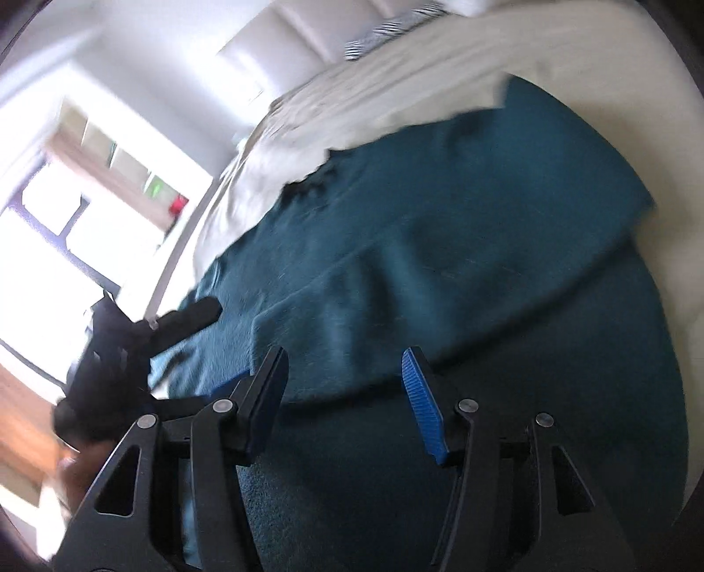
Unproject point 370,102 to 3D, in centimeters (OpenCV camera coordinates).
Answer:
(4.9, -34.4, 42.6)

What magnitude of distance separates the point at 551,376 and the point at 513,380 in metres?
0.02

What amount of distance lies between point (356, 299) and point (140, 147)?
7.052 ft

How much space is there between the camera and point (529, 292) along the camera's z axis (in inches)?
4.55

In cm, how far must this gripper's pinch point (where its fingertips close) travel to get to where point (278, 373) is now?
3.8

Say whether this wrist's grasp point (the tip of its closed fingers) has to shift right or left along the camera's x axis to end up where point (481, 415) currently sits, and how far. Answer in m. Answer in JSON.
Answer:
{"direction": "right", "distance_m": 0.040}

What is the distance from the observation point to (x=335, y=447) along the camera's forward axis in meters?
0.14

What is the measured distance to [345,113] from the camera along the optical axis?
468 mm

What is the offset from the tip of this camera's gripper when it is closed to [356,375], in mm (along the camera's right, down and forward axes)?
(6, 15, 28)

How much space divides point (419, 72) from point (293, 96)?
1.27m

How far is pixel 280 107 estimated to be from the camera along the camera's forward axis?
4.490 feet

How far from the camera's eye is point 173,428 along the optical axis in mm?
64

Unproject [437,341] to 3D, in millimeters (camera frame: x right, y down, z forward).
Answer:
(49, 28, 137)

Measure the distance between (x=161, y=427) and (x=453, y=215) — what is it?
0.642 ft

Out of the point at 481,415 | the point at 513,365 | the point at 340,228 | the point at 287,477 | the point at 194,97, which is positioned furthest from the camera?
the point at 194,97

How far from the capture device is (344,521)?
0.11 m

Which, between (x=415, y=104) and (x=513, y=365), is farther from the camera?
(x=415, y=104)

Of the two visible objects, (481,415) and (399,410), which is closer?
(481,415)

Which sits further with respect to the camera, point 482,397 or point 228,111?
point 228,111

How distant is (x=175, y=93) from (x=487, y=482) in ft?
7.92

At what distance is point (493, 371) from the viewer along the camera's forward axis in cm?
11.2

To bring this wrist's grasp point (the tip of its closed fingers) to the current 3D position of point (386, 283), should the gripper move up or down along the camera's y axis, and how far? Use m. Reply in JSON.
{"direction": "up", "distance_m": 0.039}

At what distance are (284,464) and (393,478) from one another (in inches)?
3.11

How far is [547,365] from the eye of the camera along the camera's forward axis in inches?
3.77

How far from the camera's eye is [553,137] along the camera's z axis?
0.481 ft

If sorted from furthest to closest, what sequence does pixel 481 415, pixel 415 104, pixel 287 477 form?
pixel 415 104
pixel 287 477
pixel 481 415

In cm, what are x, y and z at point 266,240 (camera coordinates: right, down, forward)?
(-9.7, -5.8, 33.4)
